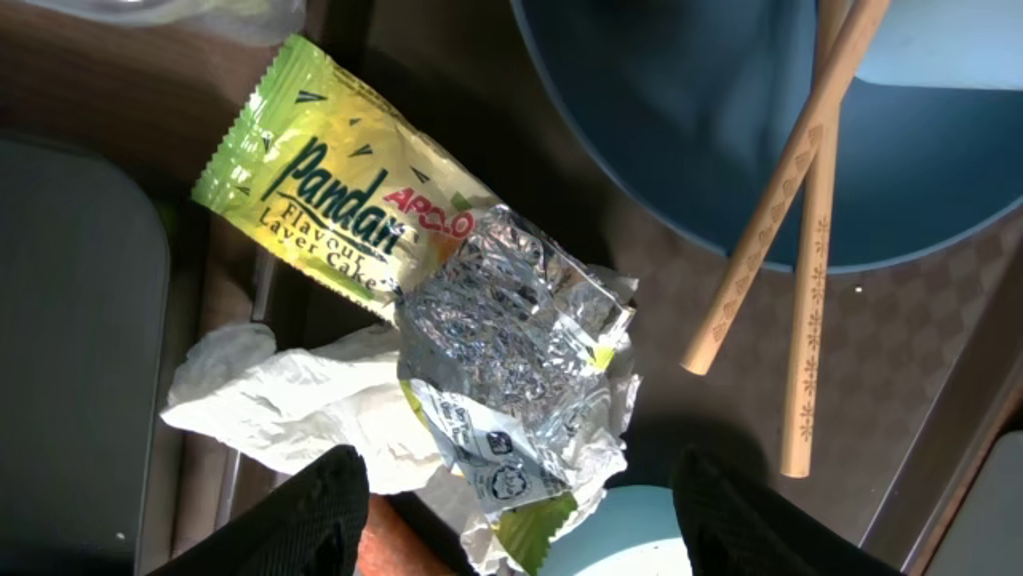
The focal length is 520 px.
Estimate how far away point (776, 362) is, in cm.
21.6
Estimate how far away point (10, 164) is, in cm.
15.6
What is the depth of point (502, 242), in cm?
14.7
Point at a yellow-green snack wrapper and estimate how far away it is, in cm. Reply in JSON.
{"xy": [328, 178], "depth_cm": 14.6}
